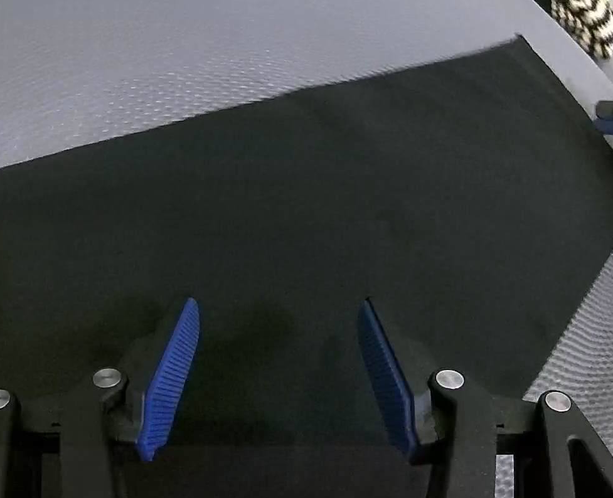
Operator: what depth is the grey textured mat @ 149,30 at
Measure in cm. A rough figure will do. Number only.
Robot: 20
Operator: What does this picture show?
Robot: A robot gripper with two blue-padded fingers is above a piece of black fabric lying on a grey textured surface.
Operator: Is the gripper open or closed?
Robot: The gripper is open, with its two fingers apart.
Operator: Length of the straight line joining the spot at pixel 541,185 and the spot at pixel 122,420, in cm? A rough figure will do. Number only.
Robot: 27
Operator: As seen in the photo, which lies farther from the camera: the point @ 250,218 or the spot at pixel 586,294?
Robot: spot at pixel 586,294
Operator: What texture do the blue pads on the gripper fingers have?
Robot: The blue pads have a ribbed texture with fine ridges.
